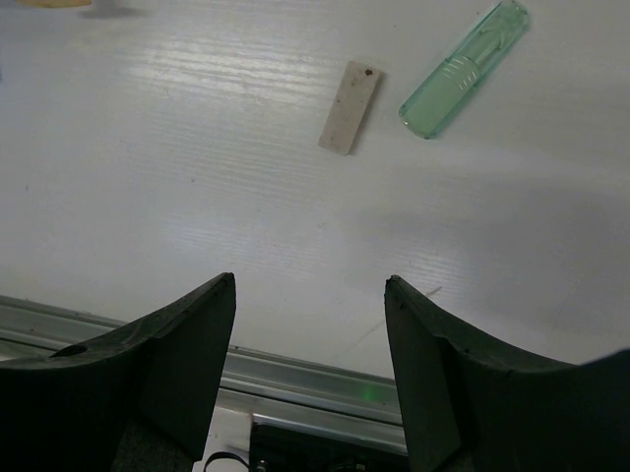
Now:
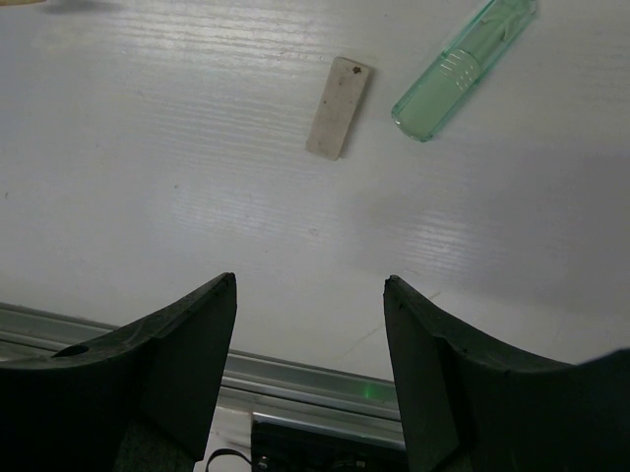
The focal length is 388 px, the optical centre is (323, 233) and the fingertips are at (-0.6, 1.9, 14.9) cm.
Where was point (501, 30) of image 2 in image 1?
[498, 40]
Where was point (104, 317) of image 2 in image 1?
[111, 314]
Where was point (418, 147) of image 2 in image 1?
[422, 144]
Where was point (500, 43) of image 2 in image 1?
[496, 52]
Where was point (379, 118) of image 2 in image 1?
[387, 119]
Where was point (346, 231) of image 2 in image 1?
[353, 227]
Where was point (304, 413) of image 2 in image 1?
[304, 416]
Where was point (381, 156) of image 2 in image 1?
[388, 154]
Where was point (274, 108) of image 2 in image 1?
[290, 107]
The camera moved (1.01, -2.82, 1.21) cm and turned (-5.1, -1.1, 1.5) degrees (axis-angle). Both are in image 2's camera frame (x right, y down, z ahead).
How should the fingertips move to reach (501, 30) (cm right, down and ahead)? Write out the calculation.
Same point in image 1: (498, 40)
Lens distortion: small
With the camera's turn undone = (498, 40) rotated by (5.1, 1.1, -1.5) degrees = (510, -12)
Shift in y = -12 - 30 = -42 px
Pixels from centre = -12 - 233 = -245 px
Depth = (focal length · move down - pixels from centre · move ahead) / shift = (388 · (-2.82) - (-245) · 1.21) / (-42) = (-1094.16 - (-296.45)) / (-42) = -797.71 / (-42) = 19.0 cm
Right of the camera ≈ 8.8 cm
Down from the camera ≈ -10.1 cm
Offset = (right, down, depth) - fingertips = (8.8, -10.1, 19.0) - (-0.6, 1.9, 14.9) = (9.4, -12.0, 4.1) cm
Would the fingertips close on that exact spot? no
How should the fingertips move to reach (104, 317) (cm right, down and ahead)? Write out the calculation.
Same point in image 1: (111, 314)
Lens distortion: small
With the camera's turn undone = (111, 314) rotated by (5.1, 1.1, -1.5) degrees = (125, 283)
Shift in y = 283 - 317 = -34 px
Pixels from centre = 283 - 233 = 50 px
Depth = (focal length · move down - pixels from centre · move ahead) / shift = (388 · (-2.82) - 50 · 1.21) / (-34) = (-1094.16 - 60.5) / (-34) = -1154.66 / (-34) = 34.0 cm
Right of the camera ≈ -19.4 cm
Down from the camera ≈ 7.4 cm
Offset = (right, down, depth) - fingertips = (-19.4, 7.4, 34.0) - (-0.6, 1.9, 14.9) = (-18.8, 5.5, 19.1) cm
Would the fingertips close on that exact spot? no
